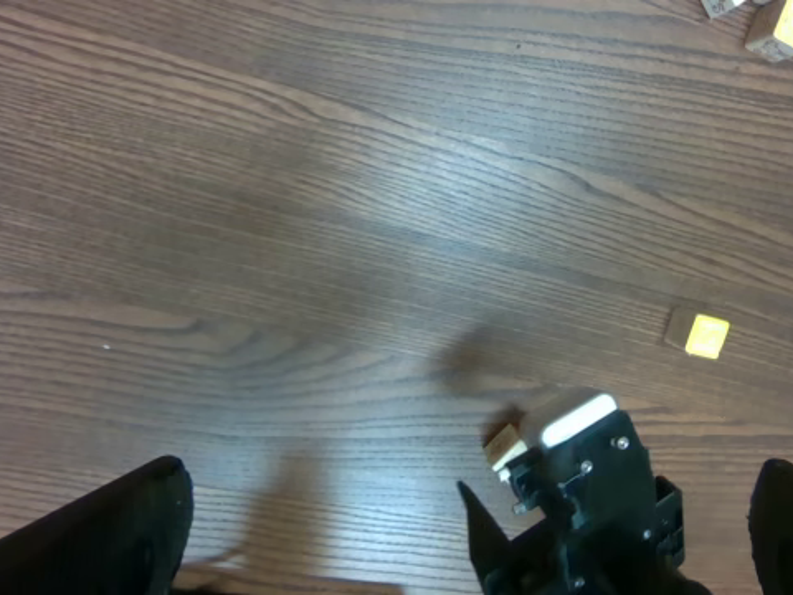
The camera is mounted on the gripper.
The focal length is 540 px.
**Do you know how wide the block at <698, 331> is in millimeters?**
41

